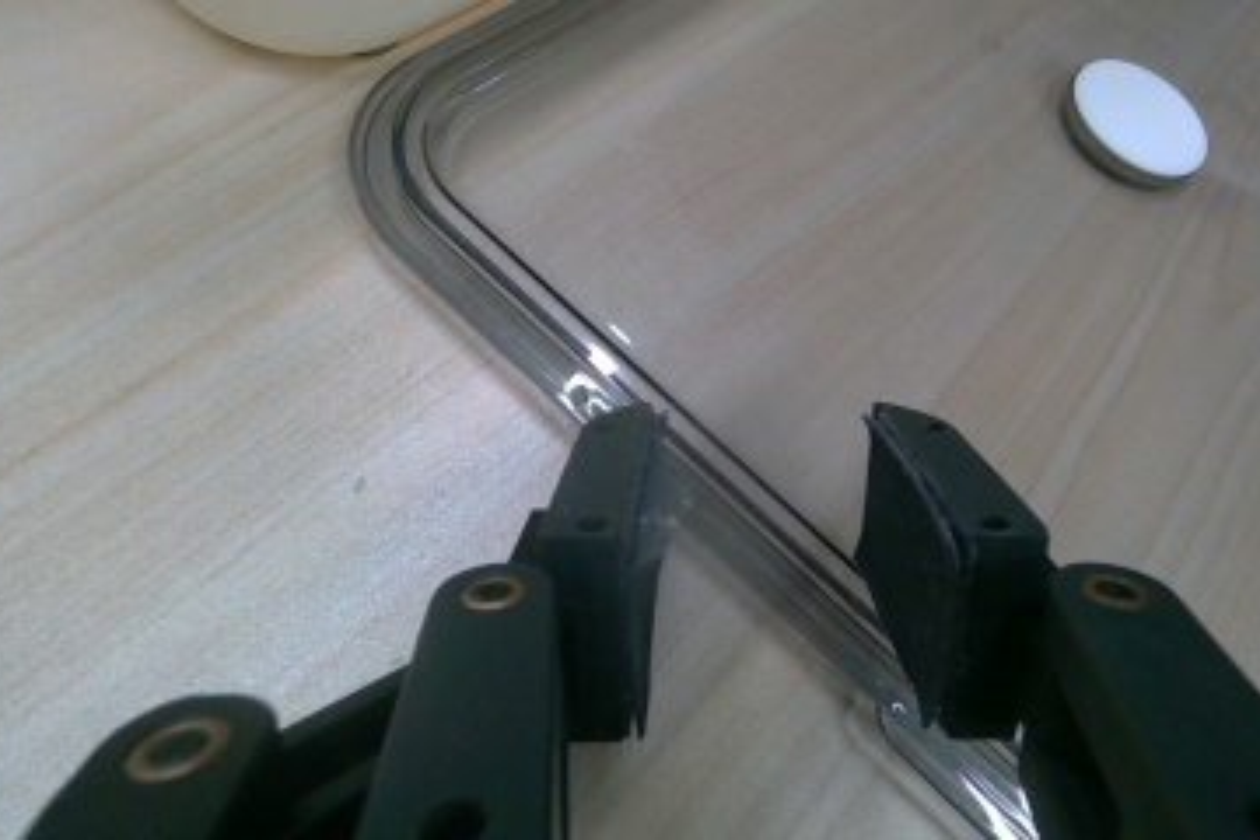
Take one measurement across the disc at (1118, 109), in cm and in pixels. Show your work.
True size: about 3.6 cm
Edge pixels: (1078, 69), (1187, 178)
Size in the image = sqrt((1187 - 1078)^2 + (178 - 69)^2) = 154 px
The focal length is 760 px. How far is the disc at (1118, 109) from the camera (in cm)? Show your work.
Distance = focal length * true size / size in the image = 760 * 3.6 / 154 = 17.8 cm
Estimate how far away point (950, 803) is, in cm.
10.9
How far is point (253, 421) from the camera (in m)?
0.106
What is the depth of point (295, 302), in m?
0.115
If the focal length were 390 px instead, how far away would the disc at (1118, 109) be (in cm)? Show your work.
Distance = focal length * true size / size in the image = 390 * 3.6 / 154 = 9.1 cm
